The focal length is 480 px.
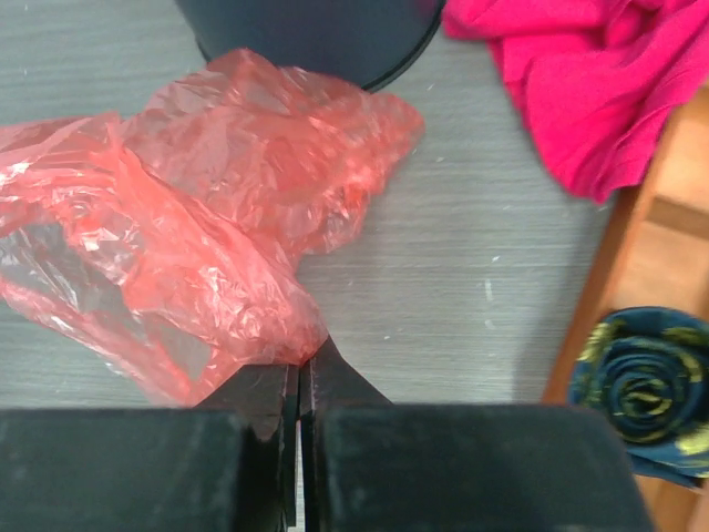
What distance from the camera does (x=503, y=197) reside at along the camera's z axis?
0.388 meters

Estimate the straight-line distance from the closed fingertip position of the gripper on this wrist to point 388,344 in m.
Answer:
0.235

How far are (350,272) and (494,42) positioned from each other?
22.2 cm

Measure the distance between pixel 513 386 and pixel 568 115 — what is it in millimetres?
203

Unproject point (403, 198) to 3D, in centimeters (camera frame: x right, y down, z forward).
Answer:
(3.9, -5.4, 39.4)

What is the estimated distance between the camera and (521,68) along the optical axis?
38.8cm

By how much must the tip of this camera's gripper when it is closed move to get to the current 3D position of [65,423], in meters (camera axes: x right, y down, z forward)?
(-0.004, -0.009, -0.116)

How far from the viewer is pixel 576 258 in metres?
0.375

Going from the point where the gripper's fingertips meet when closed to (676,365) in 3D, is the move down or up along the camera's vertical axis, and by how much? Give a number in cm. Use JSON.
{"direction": "down", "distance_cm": 3.9}

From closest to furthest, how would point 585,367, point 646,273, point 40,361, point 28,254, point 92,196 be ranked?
point 92,196 → point 28,254 → point 585,367 → point 646,273 → point 40,361

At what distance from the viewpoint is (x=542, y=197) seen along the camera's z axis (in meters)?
0.385

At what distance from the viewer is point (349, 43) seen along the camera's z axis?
13.68 inches

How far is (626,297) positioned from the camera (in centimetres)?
36.5

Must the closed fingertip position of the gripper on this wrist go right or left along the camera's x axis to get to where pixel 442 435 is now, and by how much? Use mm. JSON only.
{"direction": "right", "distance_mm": 23}

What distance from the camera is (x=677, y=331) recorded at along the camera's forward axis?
29.8cm

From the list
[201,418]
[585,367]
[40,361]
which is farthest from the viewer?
[40,361]

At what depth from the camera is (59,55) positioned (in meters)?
0.448

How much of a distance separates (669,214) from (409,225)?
0.179 metres

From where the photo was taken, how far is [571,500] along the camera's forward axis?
0.032 metres

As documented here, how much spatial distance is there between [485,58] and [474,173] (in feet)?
0.328

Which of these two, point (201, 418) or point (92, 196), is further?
point (92, 196)

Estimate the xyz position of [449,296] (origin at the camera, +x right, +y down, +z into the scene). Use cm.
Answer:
(7.2, 2.4, 37.8)

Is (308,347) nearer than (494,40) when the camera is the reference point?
Yes

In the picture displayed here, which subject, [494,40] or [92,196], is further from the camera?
[494,40]

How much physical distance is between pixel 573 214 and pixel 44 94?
490mm

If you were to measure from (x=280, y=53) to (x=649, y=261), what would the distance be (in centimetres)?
30.9

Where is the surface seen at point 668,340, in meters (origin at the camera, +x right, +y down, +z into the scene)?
(0.190, 0.046, 0.306)
